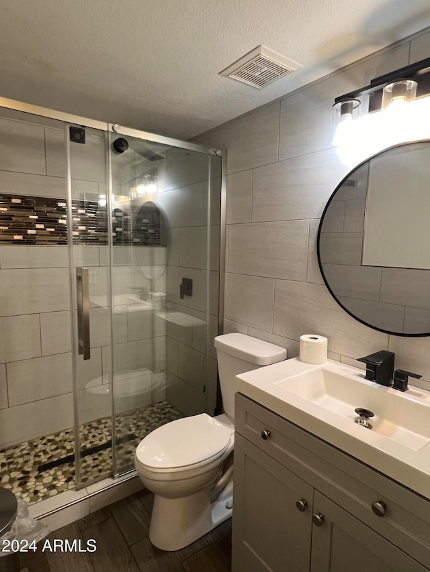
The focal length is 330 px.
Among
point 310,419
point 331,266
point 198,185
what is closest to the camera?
point 310,419

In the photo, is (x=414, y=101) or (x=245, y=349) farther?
(x=245, y=349)

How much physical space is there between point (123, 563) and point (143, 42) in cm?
226

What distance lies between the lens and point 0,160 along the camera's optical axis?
2098 mm

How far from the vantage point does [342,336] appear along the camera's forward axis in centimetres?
155

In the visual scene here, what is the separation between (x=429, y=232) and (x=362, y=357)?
0.59 m

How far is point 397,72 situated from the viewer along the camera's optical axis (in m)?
1.16

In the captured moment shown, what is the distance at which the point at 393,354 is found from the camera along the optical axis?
131 cm

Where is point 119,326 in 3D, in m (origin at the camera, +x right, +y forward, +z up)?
(-0.58, 2.03, -0.25)

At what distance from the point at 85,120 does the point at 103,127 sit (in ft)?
0.31

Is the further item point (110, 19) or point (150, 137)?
point (150, 137)

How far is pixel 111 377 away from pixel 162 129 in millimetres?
1708

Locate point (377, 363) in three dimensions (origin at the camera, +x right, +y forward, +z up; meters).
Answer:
(0.61, 1.25, -0.29)

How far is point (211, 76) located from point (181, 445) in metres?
1.76

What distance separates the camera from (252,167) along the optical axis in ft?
6.54

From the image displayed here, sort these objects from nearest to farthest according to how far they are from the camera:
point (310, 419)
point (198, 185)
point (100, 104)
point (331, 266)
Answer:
point (310, 419)
point (331, 266)
point (100, 104)
point (198, 185)

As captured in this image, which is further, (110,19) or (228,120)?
(228,120)

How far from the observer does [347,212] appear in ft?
4.88

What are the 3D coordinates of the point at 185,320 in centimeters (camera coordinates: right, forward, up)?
(-22, 241, -25)

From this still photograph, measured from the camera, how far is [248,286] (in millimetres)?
2080

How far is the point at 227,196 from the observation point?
2215 millimetres

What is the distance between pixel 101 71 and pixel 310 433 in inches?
69.2

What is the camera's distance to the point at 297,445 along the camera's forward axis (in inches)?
44.4
